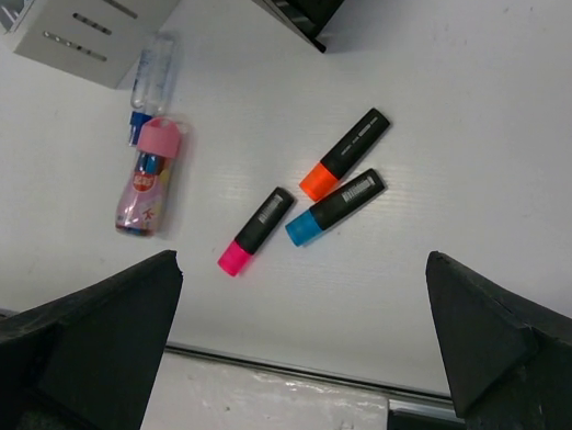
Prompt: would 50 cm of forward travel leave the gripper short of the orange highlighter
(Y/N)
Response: N

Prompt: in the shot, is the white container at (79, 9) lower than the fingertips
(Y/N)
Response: N.

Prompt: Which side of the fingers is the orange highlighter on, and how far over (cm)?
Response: Looks like 4 cm to the right.

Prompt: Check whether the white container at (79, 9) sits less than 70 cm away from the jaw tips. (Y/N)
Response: Y

